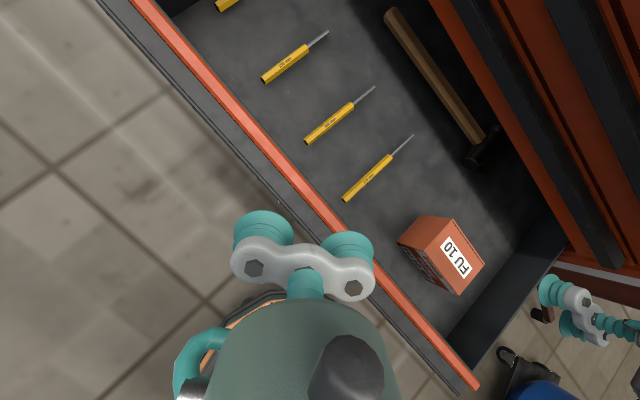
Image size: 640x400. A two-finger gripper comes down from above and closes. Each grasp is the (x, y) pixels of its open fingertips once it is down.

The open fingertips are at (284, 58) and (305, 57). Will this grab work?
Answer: No

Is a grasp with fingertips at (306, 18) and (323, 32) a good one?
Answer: No

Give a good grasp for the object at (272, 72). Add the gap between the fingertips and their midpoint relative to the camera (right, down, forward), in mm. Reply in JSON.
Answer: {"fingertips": [[283, 47], [299, 70]], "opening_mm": 38, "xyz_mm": [-42, -206, 338]}

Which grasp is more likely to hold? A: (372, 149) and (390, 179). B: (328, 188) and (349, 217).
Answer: A

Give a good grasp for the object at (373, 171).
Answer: [[367, 161], [379, 182]]

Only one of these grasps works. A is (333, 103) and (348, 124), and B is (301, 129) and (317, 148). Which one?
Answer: A

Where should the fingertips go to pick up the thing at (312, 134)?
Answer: [[334, 104], [347, 123]]

